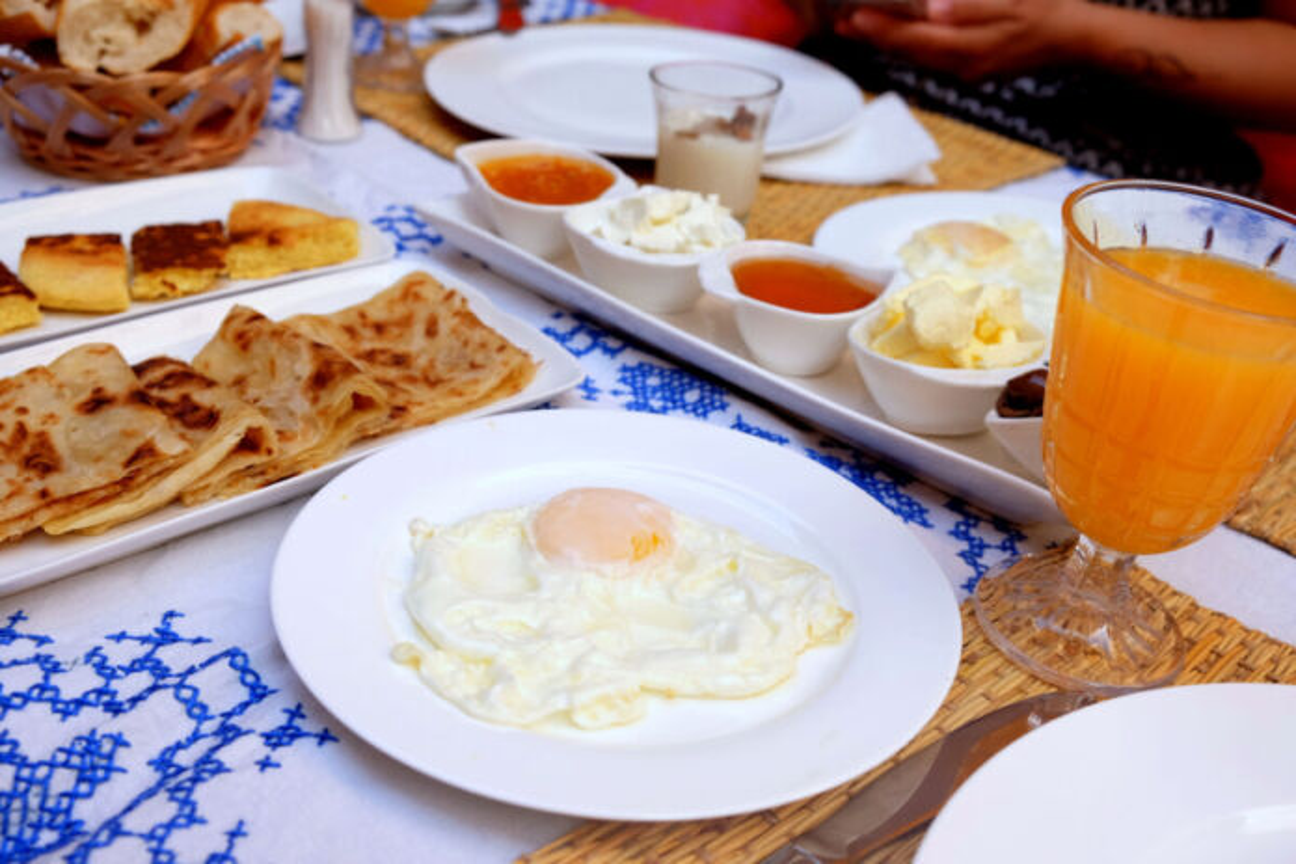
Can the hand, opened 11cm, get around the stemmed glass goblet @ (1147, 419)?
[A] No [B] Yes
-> B
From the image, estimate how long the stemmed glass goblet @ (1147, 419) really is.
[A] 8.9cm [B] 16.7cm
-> B
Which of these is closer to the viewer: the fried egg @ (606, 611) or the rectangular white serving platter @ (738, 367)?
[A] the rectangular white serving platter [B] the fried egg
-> B
